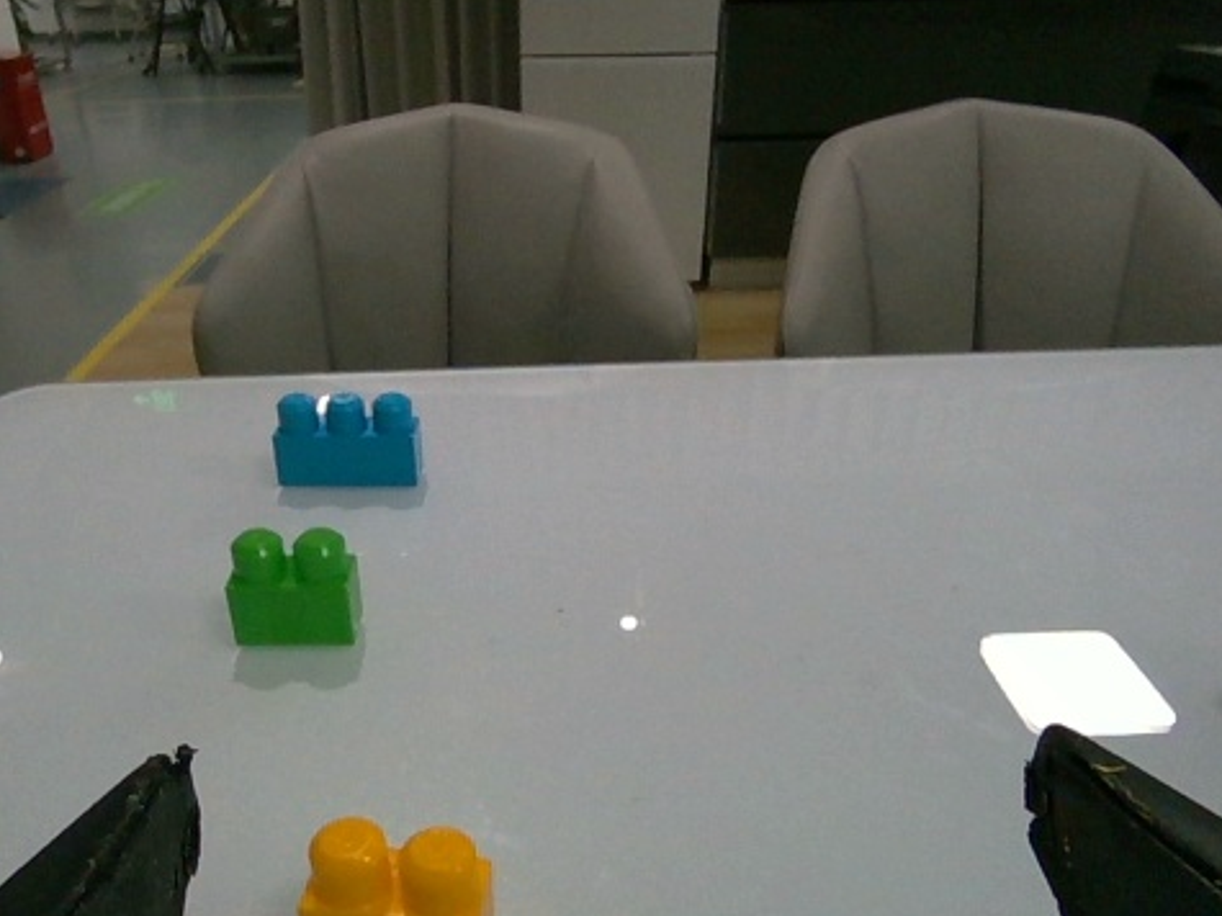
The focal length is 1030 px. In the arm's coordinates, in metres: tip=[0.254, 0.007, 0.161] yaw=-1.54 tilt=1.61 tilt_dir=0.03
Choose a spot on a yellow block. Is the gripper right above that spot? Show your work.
Yellow block: pixel (397, 901)
Going straight down, the gripper lands: below the picture
Error right in the picture ≈ -0.036 m
Error up in the picture ≈ 0.170 m
Picture right, in the arm's axes = (cos(yaw), sin(yaw)) = (cos(-1.54), sin(-1.54)) = (0.031, -1.000)
Picture up, in the arm's axes = (-sin(yaw), cos(yaw)) = (1.000, 0.031)
Move = error right · picture right + error up · picture up = -0.036 · (0.031, -1.000) + 0.170 · (1.000, 0.031) = (0.169, 0.041) m
New position = tip + move = (0.254, 0.007) + (0.169, 0.041) = (0.423, 0.048) m
Distance to move = √(0.169² + 0.041²) = 0.174 m
Lined up (within 0.02 m)? 0.174 ≥ 0.02, so no
